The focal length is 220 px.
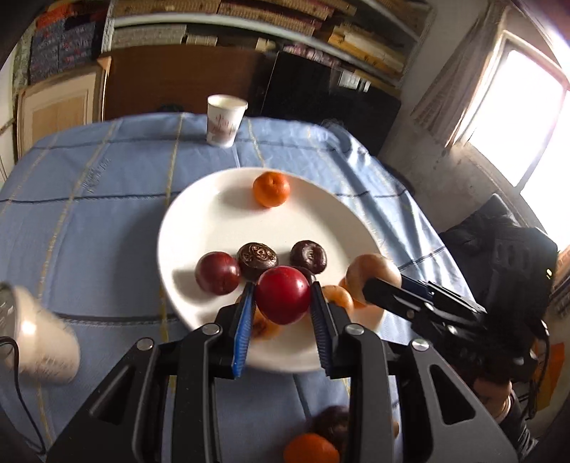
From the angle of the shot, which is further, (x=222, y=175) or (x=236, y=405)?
(x=222, y=175)

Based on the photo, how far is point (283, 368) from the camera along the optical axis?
0.458 ft

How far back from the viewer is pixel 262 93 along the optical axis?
1016 mm

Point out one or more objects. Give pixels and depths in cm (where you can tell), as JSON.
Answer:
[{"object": "lone tangerine", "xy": [271, 189], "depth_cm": 26.4}, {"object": "blue tablecloth", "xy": [107, 199], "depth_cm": 22.0}, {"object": "can", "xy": [36, 338]}, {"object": "dark red plum", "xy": [217, 272], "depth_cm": 17.2}, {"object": "red tomato", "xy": [283, 295], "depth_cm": 10.7}, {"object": "white plate", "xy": [214, 214], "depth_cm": 25.1}]

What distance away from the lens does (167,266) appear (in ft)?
0.546

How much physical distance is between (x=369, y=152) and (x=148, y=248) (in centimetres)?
161.7

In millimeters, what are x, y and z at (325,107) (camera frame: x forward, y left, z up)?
(1121, -257, 750)

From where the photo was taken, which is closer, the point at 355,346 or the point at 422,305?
the point at 355,346

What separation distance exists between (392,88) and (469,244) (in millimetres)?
1176

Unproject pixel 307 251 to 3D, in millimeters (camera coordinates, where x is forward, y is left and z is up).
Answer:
(232, -27, -18)

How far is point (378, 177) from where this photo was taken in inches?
19.06

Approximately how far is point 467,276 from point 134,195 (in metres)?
1.376

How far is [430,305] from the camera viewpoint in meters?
0.117

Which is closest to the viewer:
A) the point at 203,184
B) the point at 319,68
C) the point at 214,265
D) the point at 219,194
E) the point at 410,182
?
the point at 214,265

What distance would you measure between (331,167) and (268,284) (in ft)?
1.289

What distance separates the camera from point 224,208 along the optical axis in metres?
0.263

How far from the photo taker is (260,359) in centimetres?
14.4

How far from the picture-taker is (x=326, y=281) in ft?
0.806
